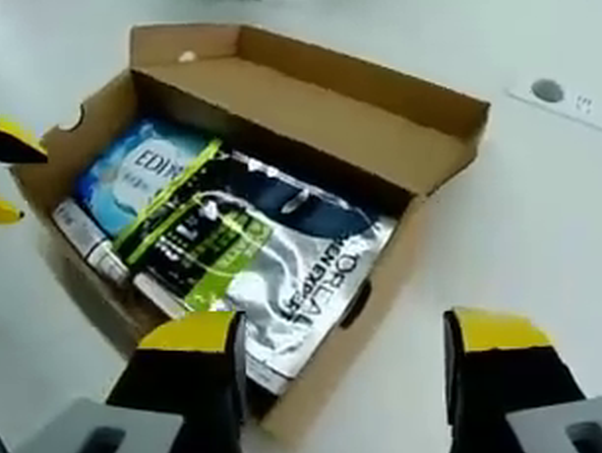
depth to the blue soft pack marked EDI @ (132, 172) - 33.9 centimeters
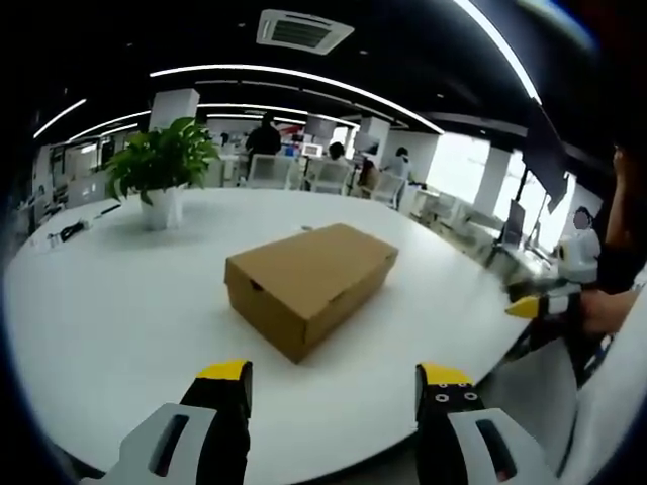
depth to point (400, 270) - 56.3 centimeters
